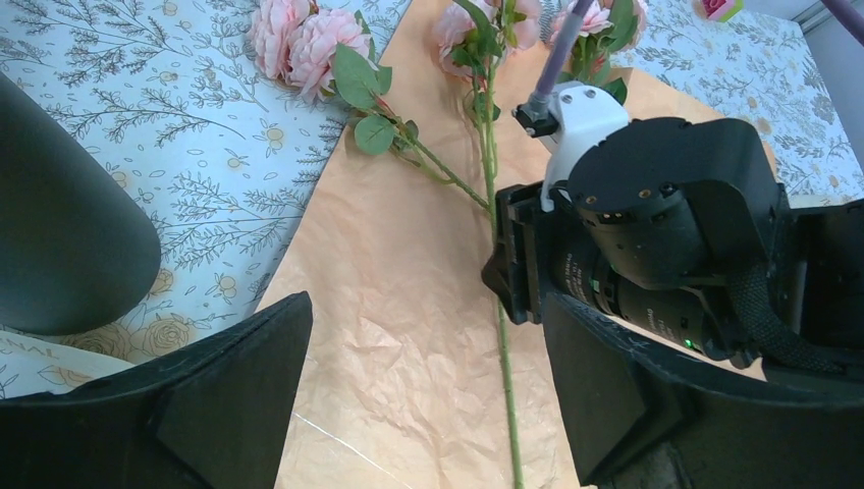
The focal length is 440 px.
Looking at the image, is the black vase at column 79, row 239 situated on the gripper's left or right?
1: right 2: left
2
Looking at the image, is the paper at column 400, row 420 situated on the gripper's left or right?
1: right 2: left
2
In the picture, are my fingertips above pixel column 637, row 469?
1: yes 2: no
1
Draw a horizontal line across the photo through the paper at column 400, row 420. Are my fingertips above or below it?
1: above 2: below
1
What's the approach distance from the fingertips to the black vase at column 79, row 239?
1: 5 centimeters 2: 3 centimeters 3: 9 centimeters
1
